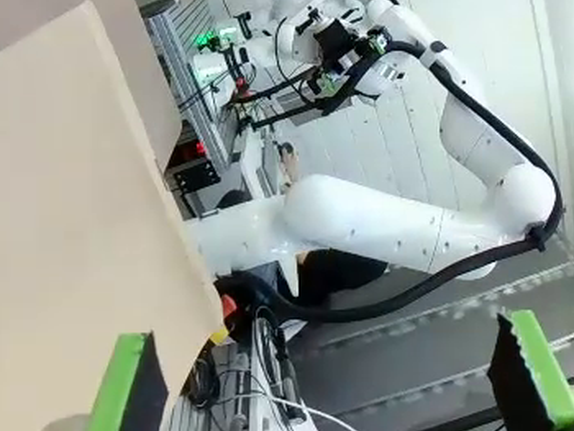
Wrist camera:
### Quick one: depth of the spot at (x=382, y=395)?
365.2 cm

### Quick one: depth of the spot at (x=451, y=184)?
361.7 cm

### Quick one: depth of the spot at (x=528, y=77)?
331.5 cm

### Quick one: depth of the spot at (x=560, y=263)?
415.6 cm

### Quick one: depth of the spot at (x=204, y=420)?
108.6 cm

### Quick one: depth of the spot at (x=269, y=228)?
95.1 cm

